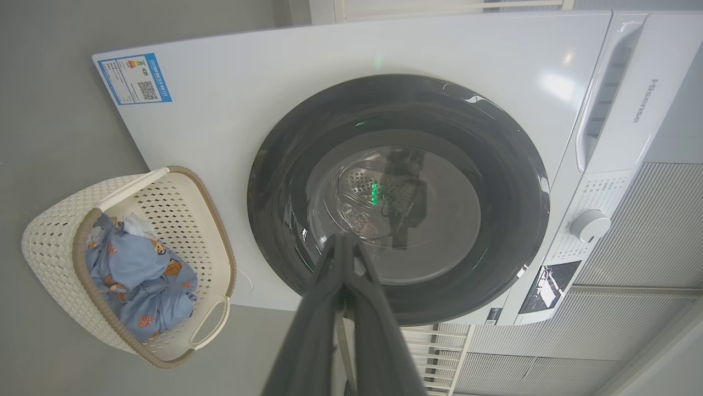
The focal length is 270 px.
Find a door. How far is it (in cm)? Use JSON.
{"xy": [274, 209], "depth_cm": 43.0}
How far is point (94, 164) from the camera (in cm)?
37.9
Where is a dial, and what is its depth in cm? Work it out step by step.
Location: (589, 225)
Edges: (577, 238), (603, 214)
Apparent size = √((603 - 577)² + (238 - 214)²) = 35 px
True size ≈ 5.0 cm
Depth = focal length · true size / apparent size = 270 · 5.0 / 35 = 38.6 cm
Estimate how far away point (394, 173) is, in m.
0.453
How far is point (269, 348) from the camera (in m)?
0.983
